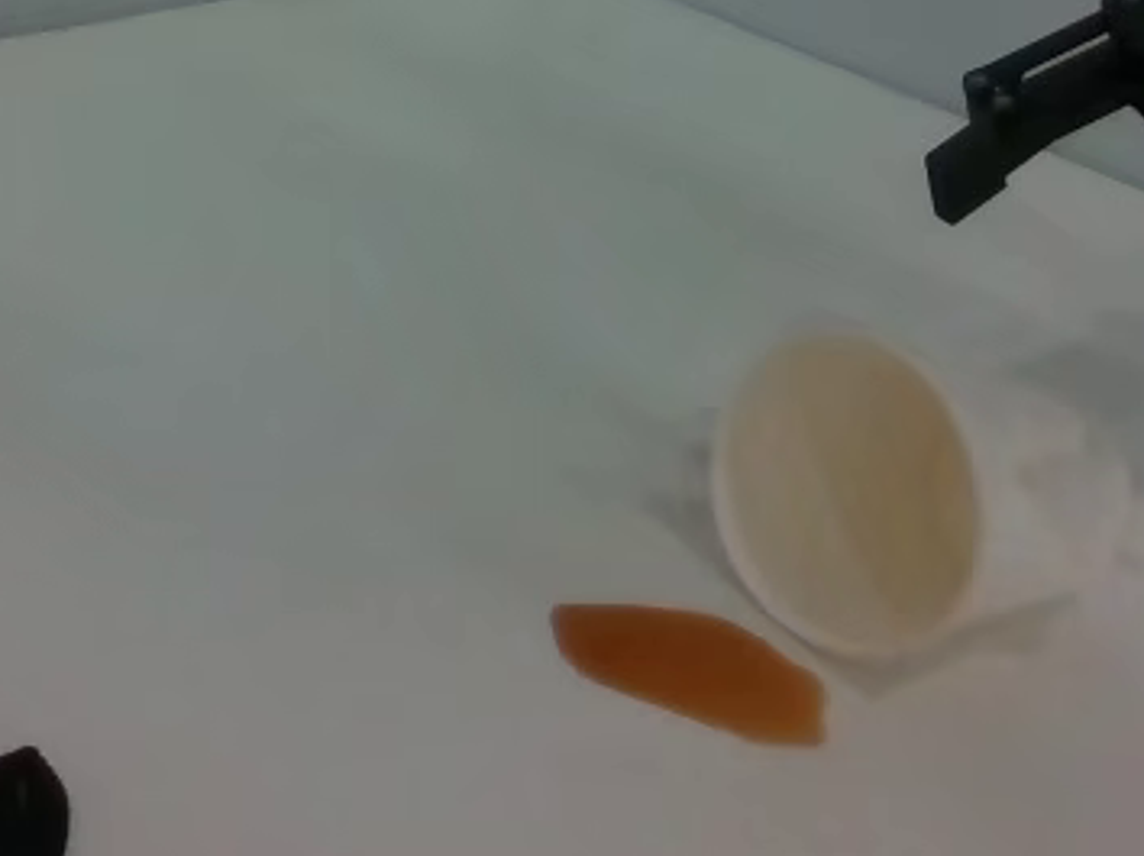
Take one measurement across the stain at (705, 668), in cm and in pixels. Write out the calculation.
Actual size ≈ 5.9 cm
Edge pixels: (554, 618), (821, 707)
Apparent size = √((821 - 554)² + (707 - 618)²) = 281 px
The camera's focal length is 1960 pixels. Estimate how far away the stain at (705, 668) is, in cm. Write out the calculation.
Depth = focal length × actual size / apparent size = 1960 × 5.9 / 281 = 41.2 cm
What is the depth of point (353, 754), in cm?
36.3
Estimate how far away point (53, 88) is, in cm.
62.7
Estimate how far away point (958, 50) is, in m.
0.879
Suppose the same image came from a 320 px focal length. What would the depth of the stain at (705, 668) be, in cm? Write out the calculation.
Depth = focal length × actual size / apparent size = 320 × 5.9 / 281 = 6.7 cm
